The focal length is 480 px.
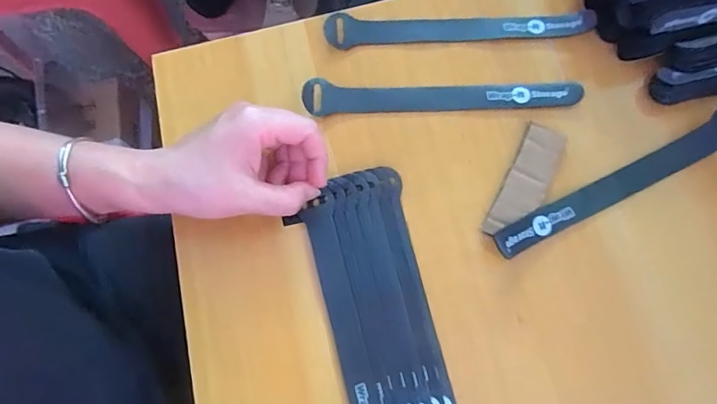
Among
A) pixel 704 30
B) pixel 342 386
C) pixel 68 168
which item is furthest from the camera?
pixel 704 30

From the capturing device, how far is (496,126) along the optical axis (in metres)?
0.347

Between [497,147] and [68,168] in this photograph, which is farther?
[497,147]

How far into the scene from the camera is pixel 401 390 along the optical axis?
0.977 ft

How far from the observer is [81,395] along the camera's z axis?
262 mm

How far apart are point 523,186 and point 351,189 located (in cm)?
11.8

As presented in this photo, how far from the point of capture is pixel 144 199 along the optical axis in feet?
0.970

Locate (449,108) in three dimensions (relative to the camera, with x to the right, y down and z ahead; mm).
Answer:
(67, -69, 355)

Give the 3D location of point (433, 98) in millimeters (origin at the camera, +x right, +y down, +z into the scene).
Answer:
(56, -76, 356)

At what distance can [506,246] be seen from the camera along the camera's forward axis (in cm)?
31.0

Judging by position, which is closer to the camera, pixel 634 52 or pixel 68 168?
pixel 68 168

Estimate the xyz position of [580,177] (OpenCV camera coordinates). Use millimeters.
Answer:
(154, -17, 335)

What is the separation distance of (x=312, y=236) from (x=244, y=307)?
0.068 metres

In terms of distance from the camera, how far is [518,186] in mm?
329

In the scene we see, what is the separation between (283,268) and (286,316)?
0.033 metres

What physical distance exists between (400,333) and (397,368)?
0.021 meters

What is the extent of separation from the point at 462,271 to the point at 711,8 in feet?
0.819

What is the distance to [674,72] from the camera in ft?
1.121

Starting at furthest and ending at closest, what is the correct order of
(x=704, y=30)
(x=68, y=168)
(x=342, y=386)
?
(x=704, y=30) → (x=342, y=386) → (x=68, y=168)

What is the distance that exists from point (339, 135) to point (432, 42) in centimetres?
10.4

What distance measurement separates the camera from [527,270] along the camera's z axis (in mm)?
321

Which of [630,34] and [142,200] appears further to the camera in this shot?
[630,34]

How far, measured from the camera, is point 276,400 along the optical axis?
31.5 cm
